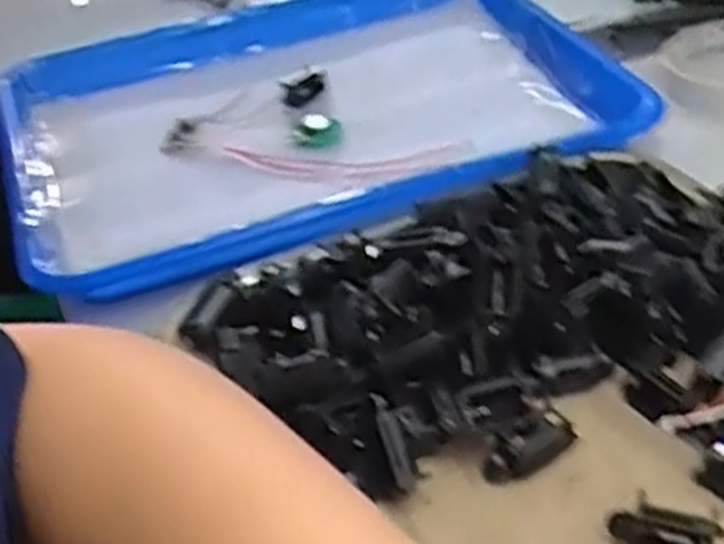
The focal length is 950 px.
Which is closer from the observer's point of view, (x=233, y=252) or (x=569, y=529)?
(x=569, y=529)

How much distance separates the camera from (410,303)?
1.222 ft

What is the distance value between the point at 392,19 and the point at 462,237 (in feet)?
0.944

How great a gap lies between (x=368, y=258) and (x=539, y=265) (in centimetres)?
7.1

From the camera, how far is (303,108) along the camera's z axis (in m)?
0.542

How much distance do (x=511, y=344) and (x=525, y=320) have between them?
11 mm

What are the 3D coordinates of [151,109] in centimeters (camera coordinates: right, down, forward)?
(-12.1, -9.3, 54.9)

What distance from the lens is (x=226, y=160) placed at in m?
0.506

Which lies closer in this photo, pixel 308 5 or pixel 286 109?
pixel 286 109

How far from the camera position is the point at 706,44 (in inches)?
22.20

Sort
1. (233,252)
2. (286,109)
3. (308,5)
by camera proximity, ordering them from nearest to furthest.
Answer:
(233,252), (286,109), (308,5)

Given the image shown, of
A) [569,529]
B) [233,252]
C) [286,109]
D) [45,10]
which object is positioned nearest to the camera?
[569,529]

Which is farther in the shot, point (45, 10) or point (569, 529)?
point (45, 10)

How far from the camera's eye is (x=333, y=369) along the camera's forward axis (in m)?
0.354

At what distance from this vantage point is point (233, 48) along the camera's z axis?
60.2cm

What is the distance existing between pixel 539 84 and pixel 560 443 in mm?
265

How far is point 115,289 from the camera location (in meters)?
0.425

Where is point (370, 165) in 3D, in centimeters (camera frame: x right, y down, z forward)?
(0.5, -5.6, 50.1)

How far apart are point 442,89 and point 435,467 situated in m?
0.277

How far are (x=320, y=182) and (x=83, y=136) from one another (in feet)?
0.495

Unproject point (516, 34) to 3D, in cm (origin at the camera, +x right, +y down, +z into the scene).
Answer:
(9.5, -14.6, 58.0)

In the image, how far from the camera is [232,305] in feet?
1.308

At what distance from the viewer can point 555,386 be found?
14.38 inches
